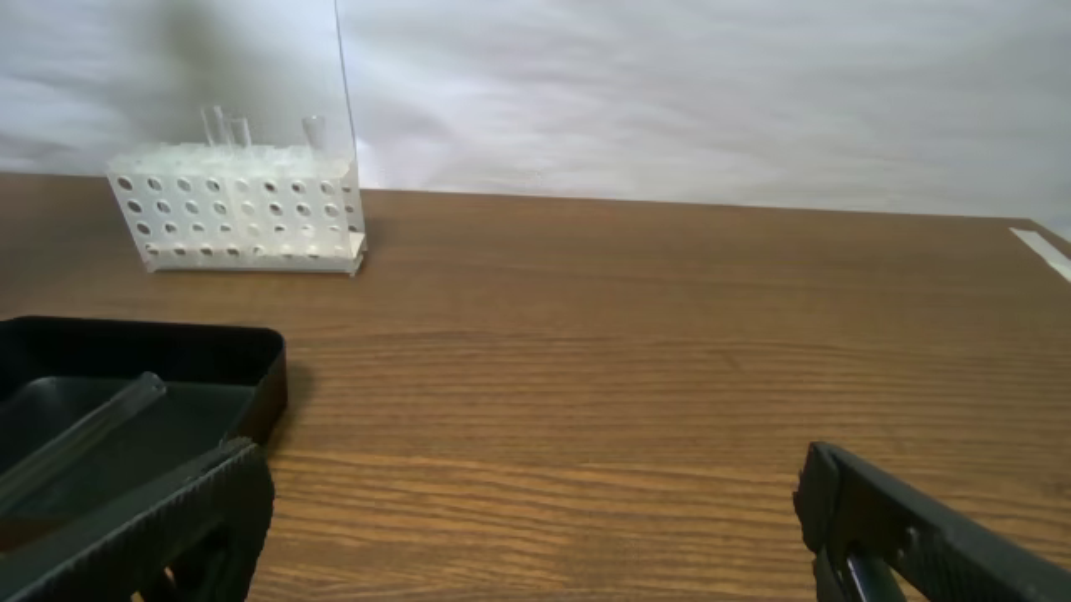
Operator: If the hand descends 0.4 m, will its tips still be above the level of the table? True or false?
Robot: false
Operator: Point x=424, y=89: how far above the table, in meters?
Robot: 0.112
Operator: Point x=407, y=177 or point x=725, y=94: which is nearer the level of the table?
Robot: point x=407, y=177
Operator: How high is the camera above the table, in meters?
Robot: 0.250
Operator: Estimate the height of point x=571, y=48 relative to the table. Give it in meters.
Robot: 0.158
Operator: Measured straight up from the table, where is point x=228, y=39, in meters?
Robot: 0.153
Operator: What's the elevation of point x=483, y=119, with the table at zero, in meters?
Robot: 0.085
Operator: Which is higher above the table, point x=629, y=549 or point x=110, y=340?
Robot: point x=110, y=340
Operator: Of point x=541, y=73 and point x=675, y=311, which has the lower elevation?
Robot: point x=675, y=311
